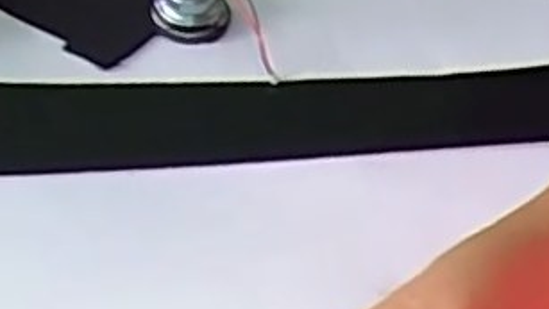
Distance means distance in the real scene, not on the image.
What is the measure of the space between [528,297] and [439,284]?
0.026 m

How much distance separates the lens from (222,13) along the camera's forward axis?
465mm

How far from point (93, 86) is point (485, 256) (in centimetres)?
22.3

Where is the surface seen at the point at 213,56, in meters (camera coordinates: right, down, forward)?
(-0.027, -0.044, 0.458)

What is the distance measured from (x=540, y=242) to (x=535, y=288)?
16mm

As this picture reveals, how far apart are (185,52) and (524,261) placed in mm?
222

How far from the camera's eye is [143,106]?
445 mm

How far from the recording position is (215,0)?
46.2 cm

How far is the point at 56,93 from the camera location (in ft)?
1.458

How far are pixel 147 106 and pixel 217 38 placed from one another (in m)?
0.047

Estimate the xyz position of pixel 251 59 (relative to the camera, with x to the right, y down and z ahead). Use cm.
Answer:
(-1.0, -4.2, 45.7)

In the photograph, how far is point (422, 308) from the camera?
0.257 metres

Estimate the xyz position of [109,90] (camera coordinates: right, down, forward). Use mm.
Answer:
(-72, -28, 447)

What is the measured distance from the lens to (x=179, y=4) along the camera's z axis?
1.501 feet

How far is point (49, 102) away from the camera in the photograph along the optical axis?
44.3 cm

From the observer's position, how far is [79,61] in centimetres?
44.9

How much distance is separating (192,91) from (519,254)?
204mm

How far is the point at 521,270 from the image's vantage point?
0.897 ft

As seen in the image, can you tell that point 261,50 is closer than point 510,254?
No
